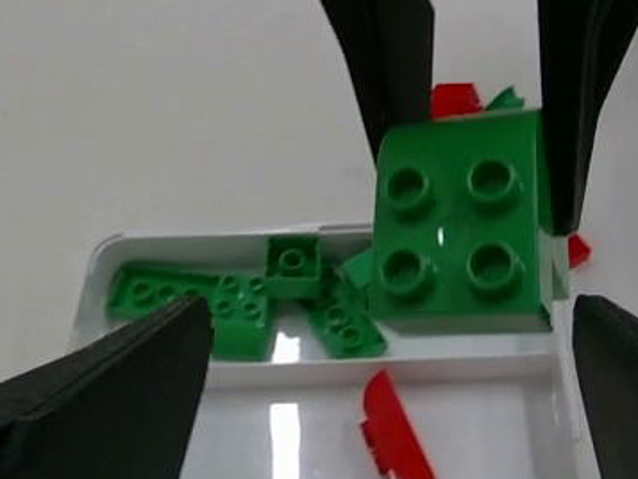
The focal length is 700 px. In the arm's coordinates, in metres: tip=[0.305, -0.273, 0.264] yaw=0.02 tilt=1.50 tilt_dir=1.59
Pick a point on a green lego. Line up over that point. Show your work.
Green lego: at (465, 243)
Spot straight below the gripper: (385, 311)
Gap right in the picture: about 0.017 m
Gap up in the picture: about 0.000 m
Picture right, in the arm's axes = (cos(yaw), sin(yaw)) = (cos(0.02), sin(0.02)) = (1.000, 0.020)
Picture up, in the arm's axes = (-sin(yaw), cos(yaw)) = (-0.020, 1.000)
Move = gap right * picture right + gap up * picture up = 0.017 * (1.000, 0.020) + 0.000 * (-0.020, 1.000) = (0.017, 0.000) m
Target = tip + move = (0.305, -0.273) + (0.017, 0.000) = (0.322, -0.273) m
Distance to move = sqrt(0.017^2 + 0.000^2) = 0.017 m
Already lined up (within 0.02 m)? 0.017 < 0.02, so yes
